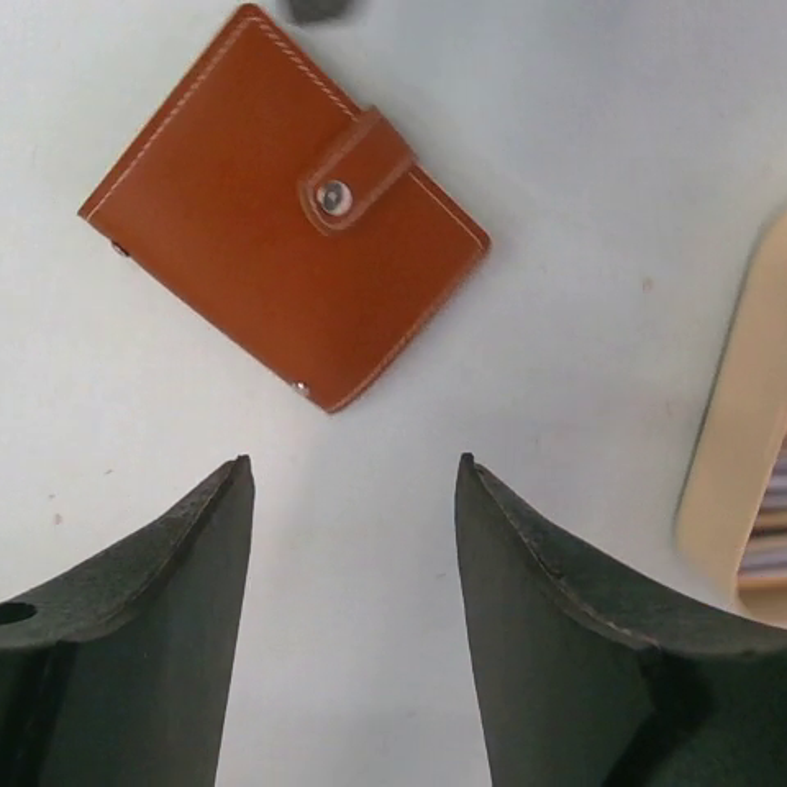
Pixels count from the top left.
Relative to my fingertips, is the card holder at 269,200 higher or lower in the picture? Higher
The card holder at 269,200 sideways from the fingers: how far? 1.0 inches left
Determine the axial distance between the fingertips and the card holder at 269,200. Approx. 3.7 inches
